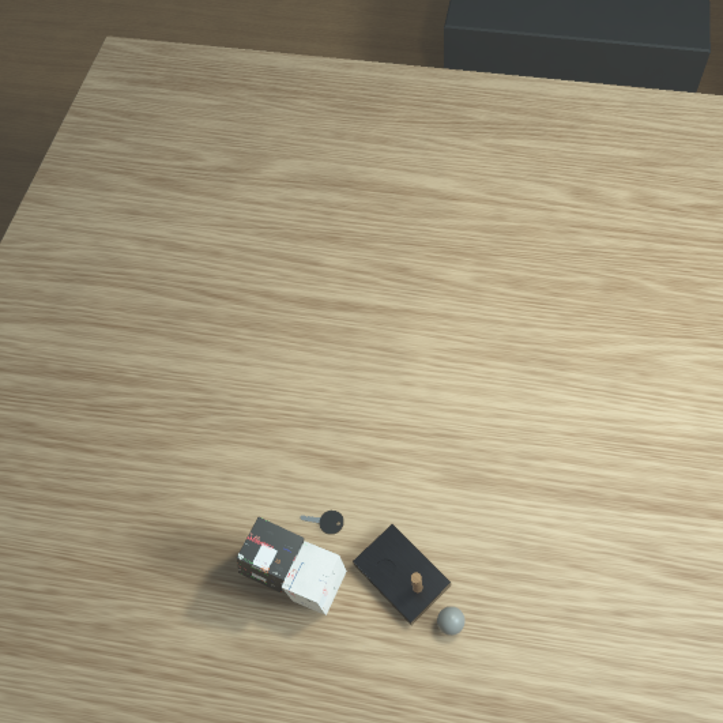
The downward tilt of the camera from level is 61°.
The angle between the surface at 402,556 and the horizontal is 0°.
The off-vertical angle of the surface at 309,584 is 90°.
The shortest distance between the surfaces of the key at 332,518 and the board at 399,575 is 3.8 cm.
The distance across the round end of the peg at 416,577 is 1.0 cm.
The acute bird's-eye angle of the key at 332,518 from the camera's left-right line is 8°.
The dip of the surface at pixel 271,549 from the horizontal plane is 14°.
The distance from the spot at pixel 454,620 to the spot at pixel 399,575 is 7.4 cm.
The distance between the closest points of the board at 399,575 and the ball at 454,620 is 1.3 cm.
